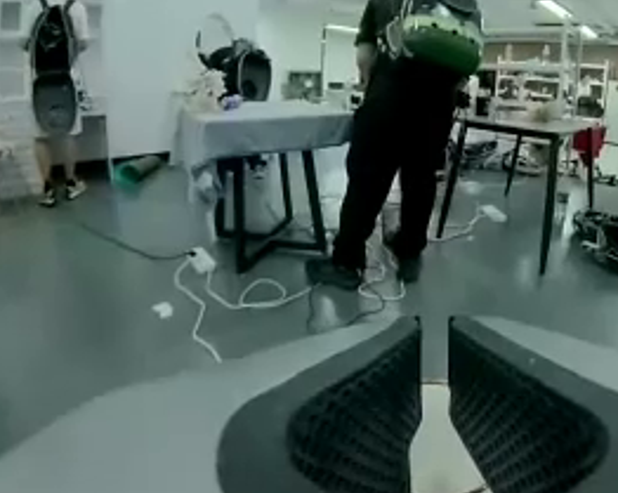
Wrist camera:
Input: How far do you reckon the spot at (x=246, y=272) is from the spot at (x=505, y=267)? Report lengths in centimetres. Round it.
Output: 159 centimetres.
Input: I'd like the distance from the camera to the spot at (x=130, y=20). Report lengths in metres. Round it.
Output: 3.56 metres.
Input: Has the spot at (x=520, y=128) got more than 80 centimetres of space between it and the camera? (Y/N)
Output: Y.
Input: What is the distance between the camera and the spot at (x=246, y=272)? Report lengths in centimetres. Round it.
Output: 220 centimetres.
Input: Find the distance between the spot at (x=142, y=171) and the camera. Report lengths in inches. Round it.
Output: 155 inches.
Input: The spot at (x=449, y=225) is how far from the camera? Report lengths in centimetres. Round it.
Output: 278 centimetres.
